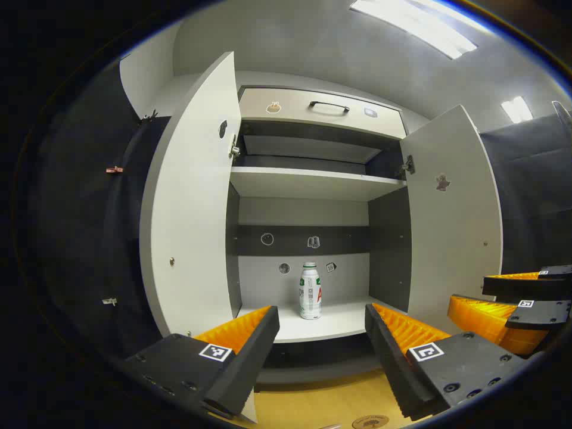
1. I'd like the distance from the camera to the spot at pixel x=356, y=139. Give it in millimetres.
534 mm.
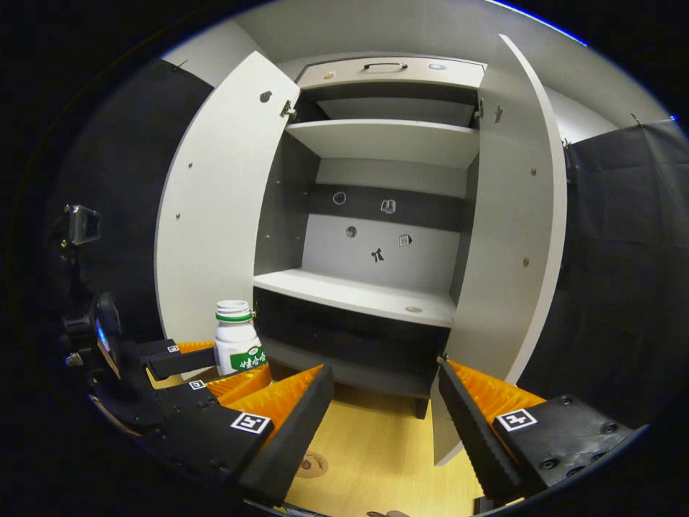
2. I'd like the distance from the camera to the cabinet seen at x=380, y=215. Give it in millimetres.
677 mm.
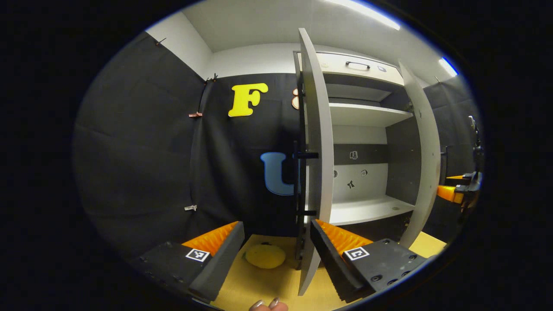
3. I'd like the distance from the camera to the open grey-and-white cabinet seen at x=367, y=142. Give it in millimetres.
655 mm.
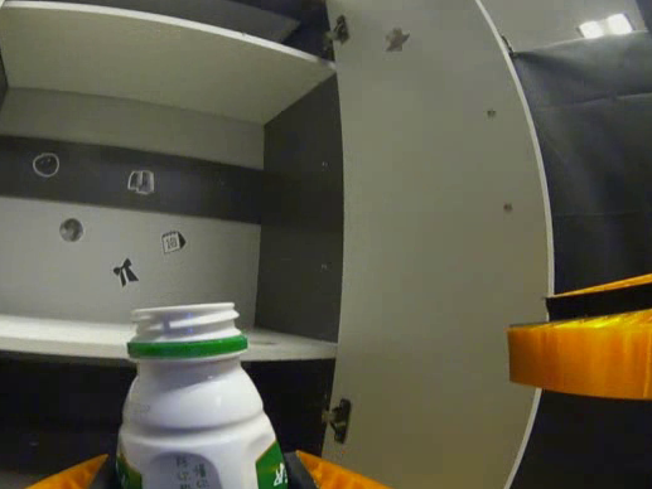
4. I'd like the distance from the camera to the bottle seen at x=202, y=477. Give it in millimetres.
88 mm.
